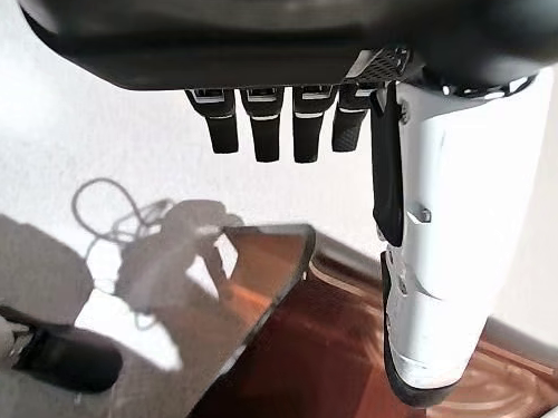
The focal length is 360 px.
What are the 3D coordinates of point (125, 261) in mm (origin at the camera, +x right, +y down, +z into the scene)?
(-207, 70, 500)

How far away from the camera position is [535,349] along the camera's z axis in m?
0.295

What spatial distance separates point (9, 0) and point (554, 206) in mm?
1199

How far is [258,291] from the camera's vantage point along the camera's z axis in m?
0.562

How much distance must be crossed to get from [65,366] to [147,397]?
0.112m

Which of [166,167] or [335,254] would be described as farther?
[166,167]

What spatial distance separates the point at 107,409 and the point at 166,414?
0.234 feet

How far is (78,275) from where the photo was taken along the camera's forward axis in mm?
476

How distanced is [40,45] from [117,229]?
29.0 cm

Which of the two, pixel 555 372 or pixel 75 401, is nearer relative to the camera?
pixel 555 372

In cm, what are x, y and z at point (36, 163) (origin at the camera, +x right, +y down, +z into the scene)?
(-32.0, -6.1, 48.1)

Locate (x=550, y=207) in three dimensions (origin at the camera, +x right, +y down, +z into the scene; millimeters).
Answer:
(685, -4, 912)

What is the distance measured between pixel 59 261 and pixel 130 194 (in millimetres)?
119

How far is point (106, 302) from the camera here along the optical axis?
1.582 ft

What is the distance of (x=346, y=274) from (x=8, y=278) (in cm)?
42.5

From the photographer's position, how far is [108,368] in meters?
0.454

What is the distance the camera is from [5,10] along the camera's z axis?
0.505m

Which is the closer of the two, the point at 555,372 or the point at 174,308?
the point at 555,372

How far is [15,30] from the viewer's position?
0.503 meters

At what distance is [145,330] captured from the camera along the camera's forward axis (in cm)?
49.3

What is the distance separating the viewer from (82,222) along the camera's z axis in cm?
48.8
